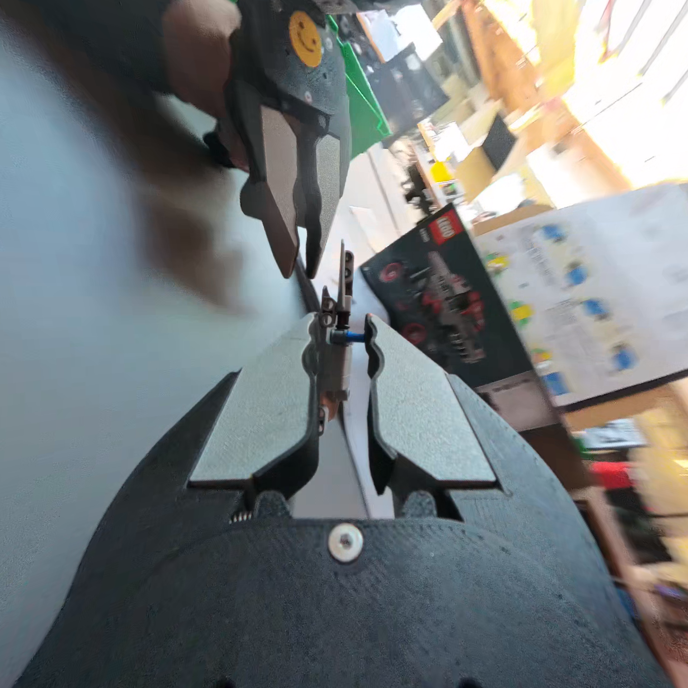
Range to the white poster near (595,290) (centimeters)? 42.3 cm
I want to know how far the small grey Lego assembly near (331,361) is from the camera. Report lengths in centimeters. 14.3 cm
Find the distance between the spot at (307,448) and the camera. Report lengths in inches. 2.8 in
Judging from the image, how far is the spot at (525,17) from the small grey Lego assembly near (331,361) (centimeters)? 728.0 cm
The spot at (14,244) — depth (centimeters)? 12.7 cm
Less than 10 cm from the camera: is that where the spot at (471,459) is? yes
